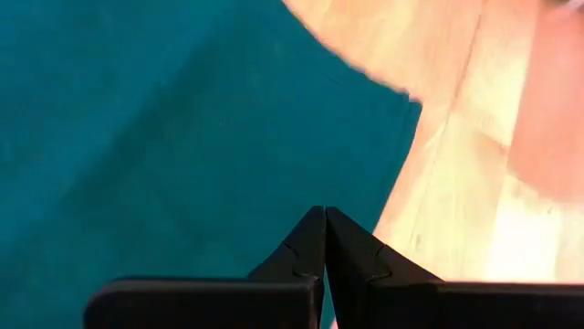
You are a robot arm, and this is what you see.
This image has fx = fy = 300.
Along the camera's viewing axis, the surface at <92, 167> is 4.7 inches out.
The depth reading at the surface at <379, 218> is 5.7 inches.
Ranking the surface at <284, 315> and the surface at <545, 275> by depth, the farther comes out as the surface at <545, 275>.
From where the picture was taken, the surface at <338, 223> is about 3.5 inches away.
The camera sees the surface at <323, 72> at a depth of 6.3 inches.
